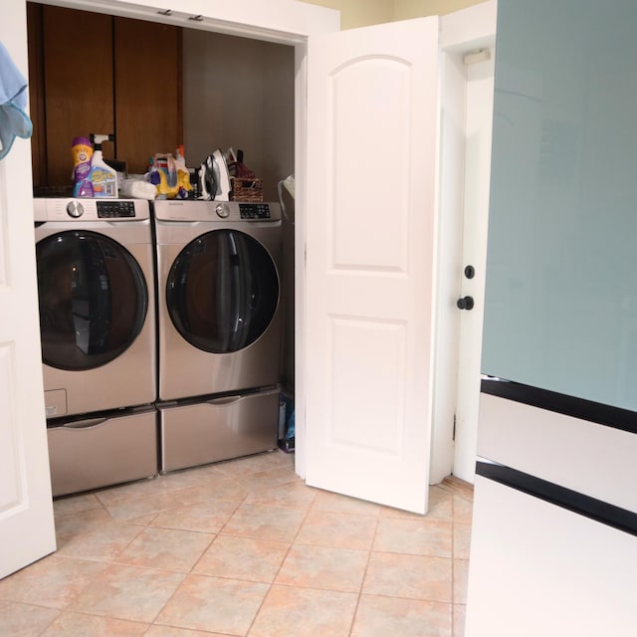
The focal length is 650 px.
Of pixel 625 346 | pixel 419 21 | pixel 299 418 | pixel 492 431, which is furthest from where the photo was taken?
pixel 299 418

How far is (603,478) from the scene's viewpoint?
113 centimetres

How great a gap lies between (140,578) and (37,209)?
4.82ft

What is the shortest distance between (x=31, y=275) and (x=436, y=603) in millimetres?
1736

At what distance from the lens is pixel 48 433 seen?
274cm

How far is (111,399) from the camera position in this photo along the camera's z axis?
2.89 metres

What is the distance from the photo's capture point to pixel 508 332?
1.26 meters

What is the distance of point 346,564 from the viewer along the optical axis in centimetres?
234

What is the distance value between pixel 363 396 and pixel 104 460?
119 cm

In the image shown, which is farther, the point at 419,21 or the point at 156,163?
the point at 156,163

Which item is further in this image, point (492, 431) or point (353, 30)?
point (353, 30)

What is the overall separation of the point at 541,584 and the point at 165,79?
3.16m

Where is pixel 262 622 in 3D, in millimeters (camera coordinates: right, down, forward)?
(-172, 932, 1998)

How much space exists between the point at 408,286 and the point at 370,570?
42.8 inches

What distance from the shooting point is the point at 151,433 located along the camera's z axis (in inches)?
119

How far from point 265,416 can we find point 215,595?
4.25 feet

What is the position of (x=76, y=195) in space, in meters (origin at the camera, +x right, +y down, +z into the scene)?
(-1.04, -0.53, 2.81)

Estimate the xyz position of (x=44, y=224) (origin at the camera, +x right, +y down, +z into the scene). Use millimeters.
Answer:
(-1104, -379, 2625)

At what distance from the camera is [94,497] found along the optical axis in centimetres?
288

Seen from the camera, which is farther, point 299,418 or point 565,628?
point 299,418

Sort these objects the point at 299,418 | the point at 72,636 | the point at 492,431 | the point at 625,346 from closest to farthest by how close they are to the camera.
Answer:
the point at 625,346 → the point at 492,431 → the point at 72,636 → the point at 299,418

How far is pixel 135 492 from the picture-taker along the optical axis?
2941 millimetres

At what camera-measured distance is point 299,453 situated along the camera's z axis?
311 centimetres
